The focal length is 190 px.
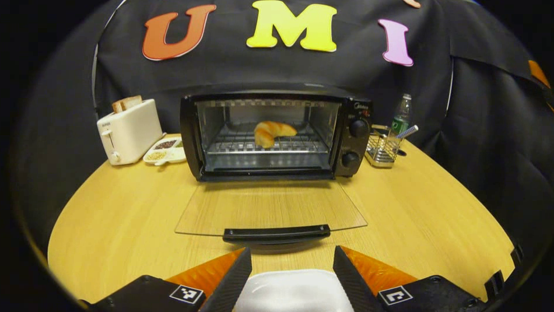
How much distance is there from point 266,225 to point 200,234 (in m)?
0.107

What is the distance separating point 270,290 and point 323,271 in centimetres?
7.2

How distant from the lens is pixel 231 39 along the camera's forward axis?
1.893 ft

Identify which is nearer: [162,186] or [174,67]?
[162,186]

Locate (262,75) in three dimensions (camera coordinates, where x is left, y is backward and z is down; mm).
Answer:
(64, -659, -354)

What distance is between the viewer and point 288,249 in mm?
230

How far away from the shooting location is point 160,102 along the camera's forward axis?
636 mm

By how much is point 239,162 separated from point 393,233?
1.072 ft

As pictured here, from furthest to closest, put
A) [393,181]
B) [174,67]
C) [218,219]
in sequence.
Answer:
1. [174,67]
2. [393,181]
3. [218,219]

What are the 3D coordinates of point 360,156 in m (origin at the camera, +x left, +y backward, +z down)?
(-0.170, -0.353, -0.002)

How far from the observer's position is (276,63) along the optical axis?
2.111ft

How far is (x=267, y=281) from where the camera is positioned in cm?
17.4

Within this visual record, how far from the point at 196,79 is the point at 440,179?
945 millimetres

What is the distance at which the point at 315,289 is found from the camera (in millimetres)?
163

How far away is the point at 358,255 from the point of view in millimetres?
110

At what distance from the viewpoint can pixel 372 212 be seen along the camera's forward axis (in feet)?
0.975

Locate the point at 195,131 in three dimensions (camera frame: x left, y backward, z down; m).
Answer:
(0.146, -0.308, -0.051)

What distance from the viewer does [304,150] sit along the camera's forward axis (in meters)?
0.397

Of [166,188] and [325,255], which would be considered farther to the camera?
[166,188]

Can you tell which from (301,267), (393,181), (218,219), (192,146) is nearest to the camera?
(301,267)

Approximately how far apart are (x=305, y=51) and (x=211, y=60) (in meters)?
0.365

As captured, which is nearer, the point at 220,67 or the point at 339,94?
the point at 339,94

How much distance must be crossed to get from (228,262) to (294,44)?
778 millimetres
